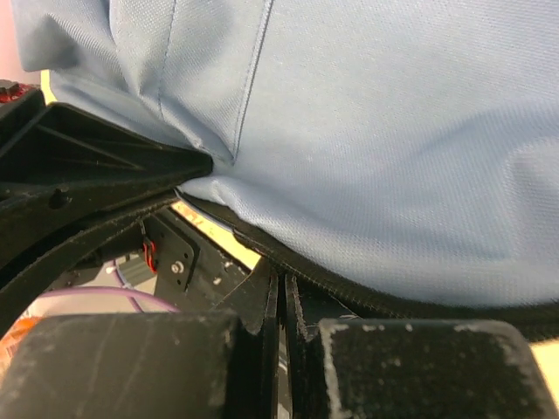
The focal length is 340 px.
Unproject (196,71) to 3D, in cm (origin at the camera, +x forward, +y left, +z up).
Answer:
(18.1, 4.7, 7.6)

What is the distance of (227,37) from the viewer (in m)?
0.168

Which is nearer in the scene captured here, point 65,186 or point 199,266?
point 65,186

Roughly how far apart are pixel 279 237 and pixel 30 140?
11.5cm

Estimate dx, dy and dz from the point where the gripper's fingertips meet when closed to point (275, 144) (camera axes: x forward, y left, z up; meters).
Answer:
(0.016, 0.004, 0.052)

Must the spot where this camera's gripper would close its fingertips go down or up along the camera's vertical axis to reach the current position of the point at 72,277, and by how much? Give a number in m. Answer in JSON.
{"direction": "down", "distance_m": 0.040}

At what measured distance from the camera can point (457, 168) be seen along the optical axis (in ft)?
0.380

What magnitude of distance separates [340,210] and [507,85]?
0.069 meters

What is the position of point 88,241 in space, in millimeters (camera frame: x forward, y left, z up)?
(151, 88, -12)

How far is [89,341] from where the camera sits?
3.2cm

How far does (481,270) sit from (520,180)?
3.2 cm

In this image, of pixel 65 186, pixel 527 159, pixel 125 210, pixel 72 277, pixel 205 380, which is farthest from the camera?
pixel 72 277

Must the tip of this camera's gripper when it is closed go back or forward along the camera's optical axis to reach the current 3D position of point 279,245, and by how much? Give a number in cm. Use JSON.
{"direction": "back", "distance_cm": 2.5}

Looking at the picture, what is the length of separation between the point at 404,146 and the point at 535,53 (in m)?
0.048

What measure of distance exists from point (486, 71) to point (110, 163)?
0.522 feet

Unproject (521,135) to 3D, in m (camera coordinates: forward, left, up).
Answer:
(0.108, -0.075, 0.025)

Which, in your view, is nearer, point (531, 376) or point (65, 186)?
point (531, 376)

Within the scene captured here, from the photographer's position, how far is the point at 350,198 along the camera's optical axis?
0.131m

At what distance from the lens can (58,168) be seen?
0.150m

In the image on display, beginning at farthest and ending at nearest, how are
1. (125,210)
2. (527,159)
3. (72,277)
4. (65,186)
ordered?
(72,277)
(125,210)
(65,186)
(527,159)

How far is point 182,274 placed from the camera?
0.390m

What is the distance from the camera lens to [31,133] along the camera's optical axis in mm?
144

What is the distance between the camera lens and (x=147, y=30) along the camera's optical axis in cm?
17.5

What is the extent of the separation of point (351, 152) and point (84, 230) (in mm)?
117

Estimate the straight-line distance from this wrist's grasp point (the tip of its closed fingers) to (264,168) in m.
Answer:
0.044

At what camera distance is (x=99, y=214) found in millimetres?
150

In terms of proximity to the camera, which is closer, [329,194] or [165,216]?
[329,194]
